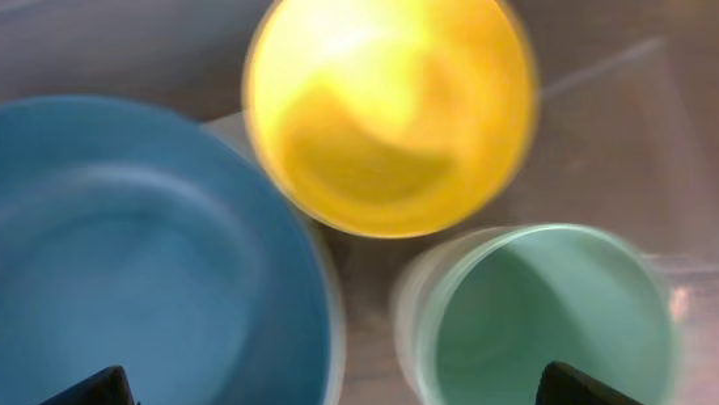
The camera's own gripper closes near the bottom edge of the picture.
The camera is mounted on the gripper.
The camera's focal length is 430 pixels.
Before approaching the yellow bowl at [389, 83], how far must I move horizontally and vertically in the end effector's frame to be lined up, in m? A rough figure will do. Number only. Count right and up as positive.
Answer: [0.03, 0.05]
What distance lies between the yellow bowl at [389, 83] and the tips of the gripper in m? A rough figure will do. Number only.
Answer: 0.18
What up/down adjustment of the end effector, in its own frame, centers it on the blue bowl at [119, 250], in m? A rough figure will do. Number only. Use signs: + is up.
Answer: -0.03
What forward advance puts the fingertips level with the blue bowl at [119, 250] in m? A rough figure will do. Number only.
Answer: 0.12
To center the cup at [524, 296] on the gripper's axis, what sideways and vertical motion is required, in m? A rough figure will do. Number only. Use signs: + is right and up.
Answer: [0.10, -0.06]
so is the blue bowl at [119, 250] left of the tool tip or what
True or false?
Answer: True
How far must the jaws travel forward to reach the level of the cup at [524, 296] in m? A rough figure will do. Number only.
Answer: 0.12
